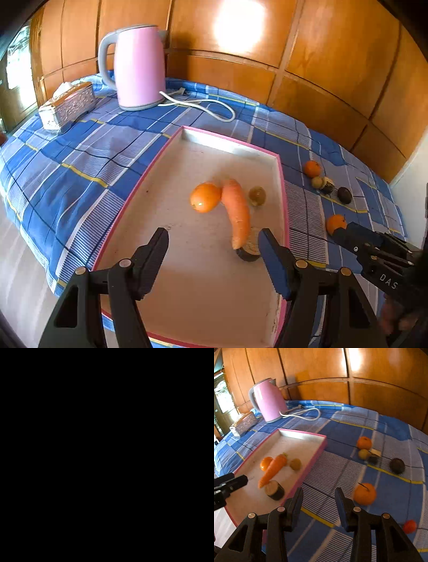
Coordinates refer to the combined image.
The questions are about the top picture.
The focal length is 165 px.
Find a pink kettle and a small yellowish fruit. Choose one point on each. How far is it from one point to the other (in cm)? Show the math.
Pink kettle: at (139, 69), depth: about 30.0 cm
Small yellowish fruit: at (257, 196), depth: about 22.1 cm
Offset across the image: about 38.6 cm
Depth offset = 30.0 - 22.1 = 7.9 cm
Distance = sqrt(offset across the image^2 + depth offset^2) = sqrt(38.6^2 + 7.9^2) = 39.4 cm
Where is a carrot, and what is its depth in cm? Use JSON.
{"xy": [236, 211], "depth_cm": 17.7}
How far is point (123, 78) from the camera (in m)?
0.31
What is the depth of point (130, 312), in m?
0.04
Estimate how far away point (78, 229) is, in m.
0.15
